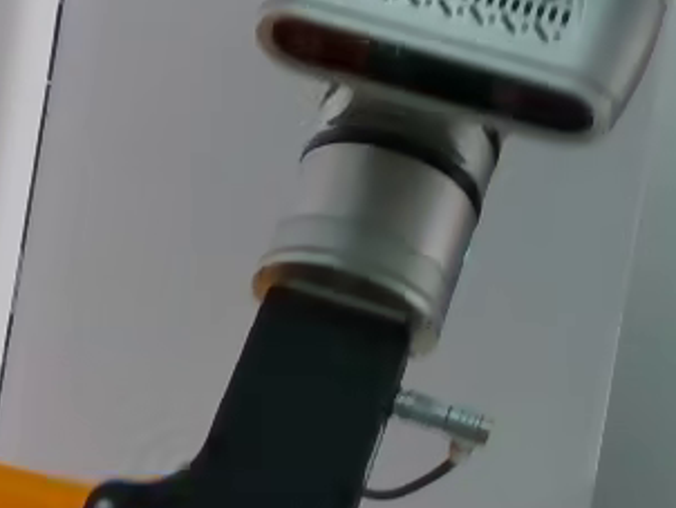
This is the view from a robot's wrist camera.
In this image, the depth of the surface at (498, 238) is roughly 849 mm.
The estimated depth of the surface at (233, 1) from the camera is 889 mm.
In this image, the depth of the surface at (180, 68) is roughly 894 mm.
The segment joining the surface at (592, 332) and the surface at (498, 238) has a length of 82 mm.
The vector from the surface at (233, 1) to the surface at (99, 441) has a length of 301 mm.
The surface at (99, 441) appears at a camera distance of 890 mm.
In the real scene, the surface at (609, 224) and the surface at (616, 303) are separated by 48 mm, point to point.
